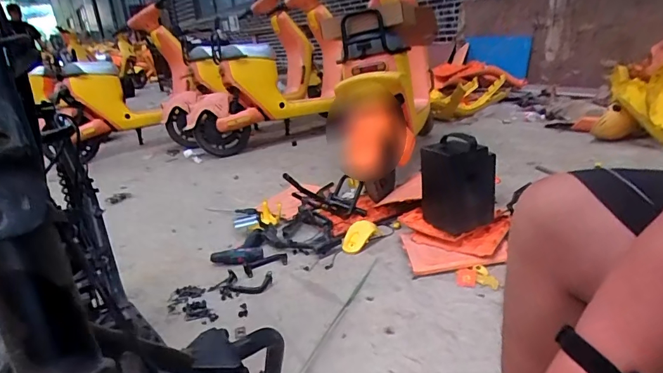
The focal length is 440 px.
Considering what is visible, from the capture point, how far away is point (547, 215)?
50.3 cm

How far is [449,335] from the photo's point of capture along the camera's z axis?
1067 mm

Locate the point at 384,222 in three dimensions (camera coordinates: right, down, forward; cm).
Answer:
(20.2, 13.9, 167.2)

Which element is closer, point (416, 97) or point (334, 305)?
point (334, 305)

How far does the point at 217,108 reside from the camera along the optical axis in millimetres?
2434

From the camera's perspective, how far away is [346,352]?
104.9 centimetres

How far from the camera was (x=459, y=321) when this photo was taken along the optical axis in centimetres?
110.2

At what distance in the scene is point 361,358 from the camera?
3.360ft

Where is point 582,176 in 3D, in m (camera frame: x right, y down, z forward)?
(0.284, -0.011, 0.498)

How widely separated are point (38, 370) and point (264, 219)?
1.443 m

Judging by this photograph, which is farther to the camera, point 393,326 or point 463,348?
point 393,326

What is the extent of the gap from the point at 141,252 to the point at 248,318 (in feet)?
2.138

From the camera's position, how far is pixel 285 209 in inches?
70.91

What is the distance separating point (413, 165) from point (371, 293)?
895 millimetres

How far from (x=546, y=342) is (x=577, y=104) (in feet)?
7.700

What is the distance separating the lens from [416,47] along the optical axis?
2.121 metres

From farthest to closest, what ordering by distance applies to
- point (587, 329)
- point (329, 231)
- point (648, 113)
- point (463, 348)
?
point (648, 113)
point (329, 231)
point (463, 348)
point (587, 329)

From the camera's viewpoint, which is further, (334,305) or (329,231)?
(329,231)

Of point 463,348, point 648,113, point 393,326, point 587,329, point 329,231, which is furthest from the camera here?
point 648,113

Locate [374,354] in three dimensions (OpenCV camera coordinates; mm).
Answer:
(101, 395, 1032)

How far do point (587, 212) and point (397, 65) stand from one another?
1374 mm

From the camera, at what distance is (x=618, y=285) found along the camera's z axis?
0.386m

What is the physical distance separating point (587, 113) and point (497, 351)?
185.0cm
